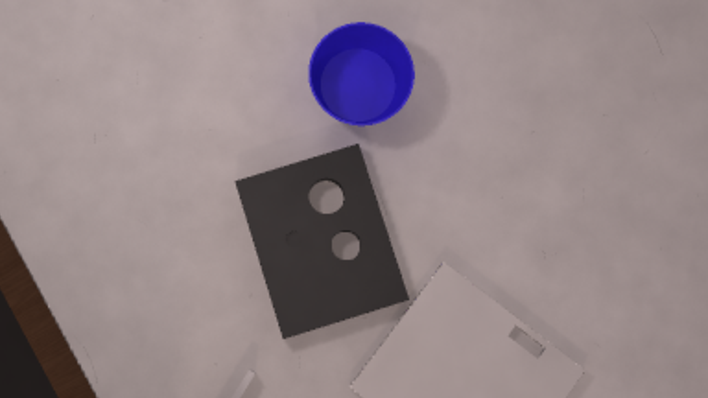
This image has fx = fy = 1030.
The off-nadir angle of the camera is 8 degrees.
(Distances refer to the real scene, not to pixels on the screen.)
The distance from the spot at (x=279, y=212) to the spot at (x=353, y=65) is 0.200 m.
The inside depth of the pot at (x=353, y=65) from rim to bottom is 0.055 m.
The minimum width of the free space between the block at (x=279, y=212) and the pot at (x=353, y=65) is 0.021 m.
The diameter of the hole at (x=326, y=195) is 0.041 m.
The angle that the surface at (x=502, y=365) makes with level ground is 0 degrees.
